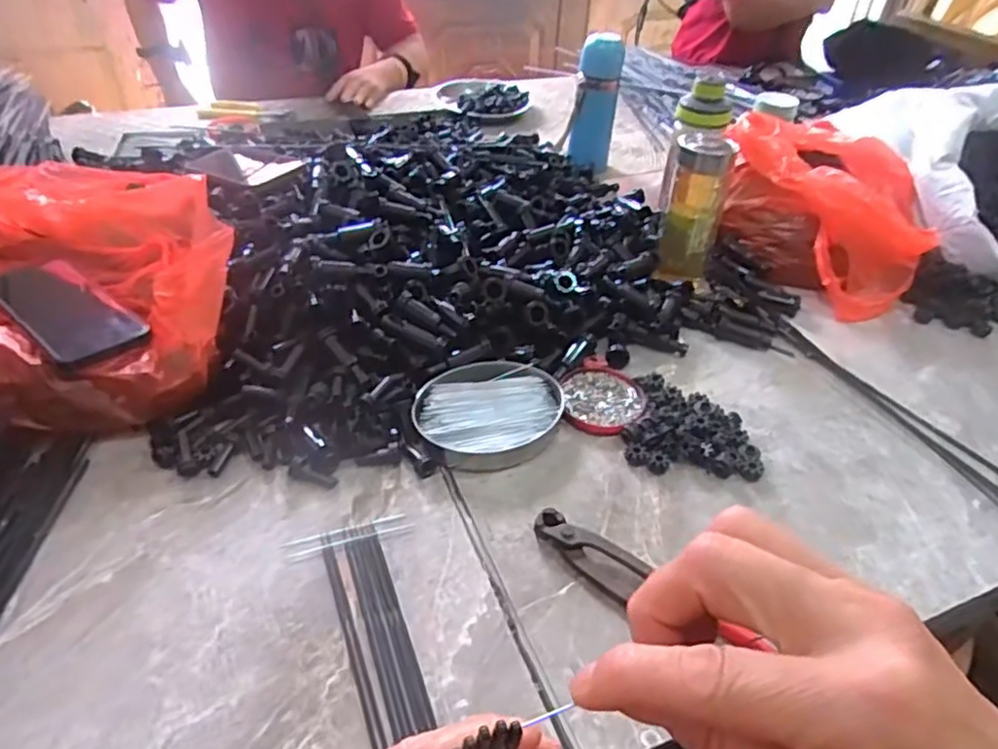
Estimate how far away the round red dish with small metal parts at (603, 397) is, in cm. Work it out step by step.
Opposite edges: (565, 400), (646, 400)
Real size: about 7.7 cm
Size in the image = 646 - 565 = 81 px
Focal length: about 660 px
Distance from the camera = focal length * real size / size in the image = 660 * 7.7 / 81 = 62.7 cm
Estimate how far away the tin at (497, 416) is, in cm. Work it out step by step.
Opposite edges: (411, 408), (564, 408)
Real size: about 13.9 cm
Size in the image = 564 - 411 = 153 px
Distance from the camera = focal length * real size / size in the image = 660 * 13.9 / 153 = 60.0 cm
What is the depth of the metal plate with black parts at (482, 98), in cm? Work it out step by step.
Opposite edges: (437, 97), (529, 102)
Real size: about 17.1 cm
Size in the image = sqrt((529 - 437)^2 + (102 - 97)^2) = 92 px
Distance from the camera = focal length * real size / size in the image = 660 * 17.1 / 92 = 122.7 cm
